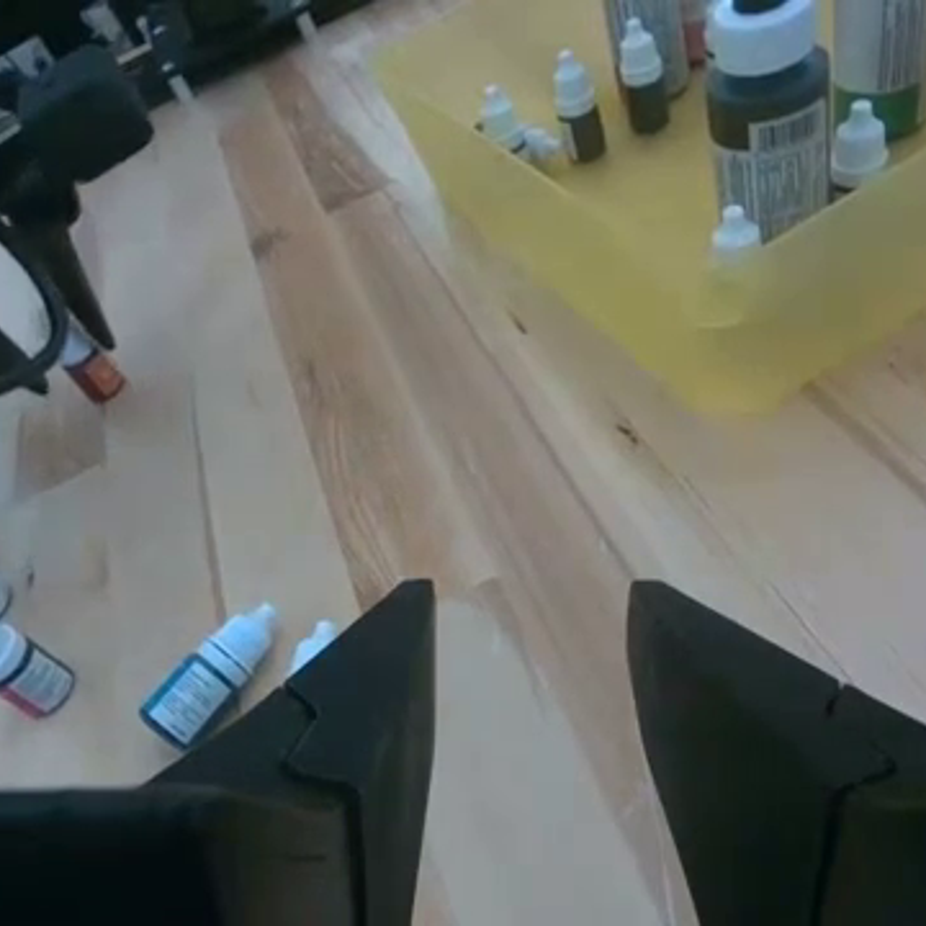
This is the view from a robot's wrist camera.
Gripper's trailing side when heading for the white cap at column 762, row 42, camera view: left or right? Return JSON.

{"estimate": "left"}

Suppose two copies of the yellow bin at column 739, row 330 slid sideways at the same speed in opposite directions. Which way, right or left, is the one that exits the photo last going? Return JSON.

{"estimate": "left"}

